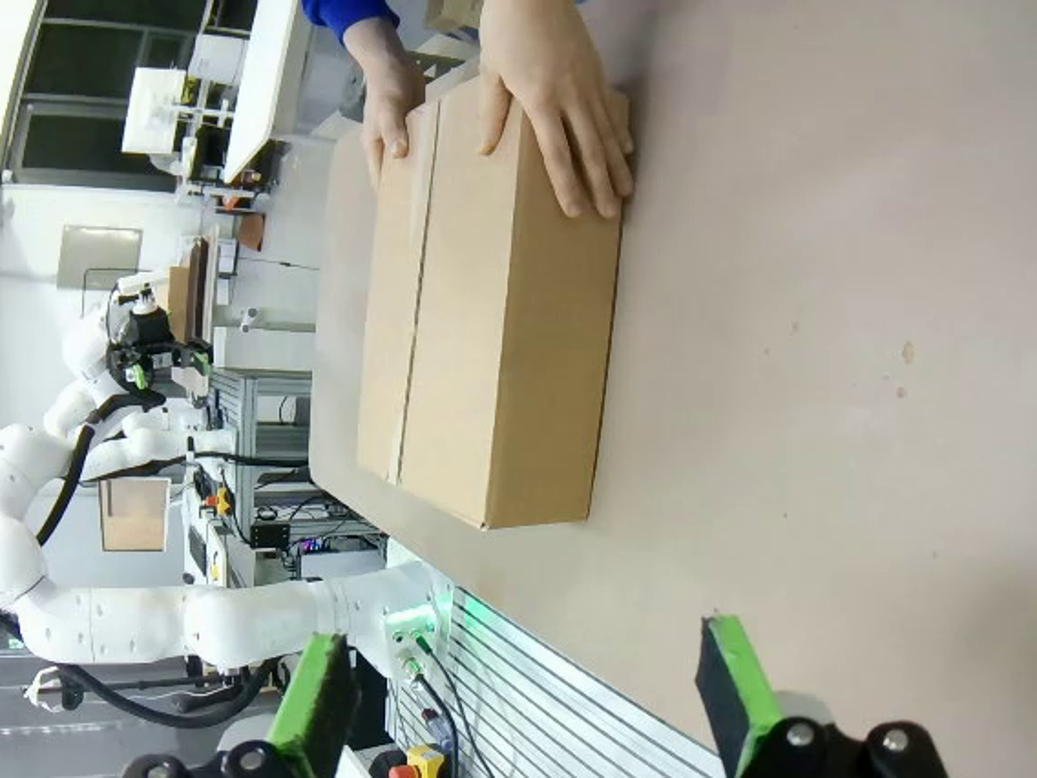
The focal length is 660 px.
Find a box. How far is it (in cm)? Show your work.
Pixel: (495, 311)
Edge pixels: (468, 523), (511, 109)
Span in pixels = √((511 - 468)² + (523 - 109)²) = 416 px
Physical span ≈ 30.8 cm
Depth = focal length · physical span / span in pixels = 660 · 30.8 / 416 = 48.9 cm
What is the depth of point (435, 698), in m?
0.95
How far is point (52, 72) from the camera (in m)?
4.47
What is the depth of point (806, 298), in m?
0.36
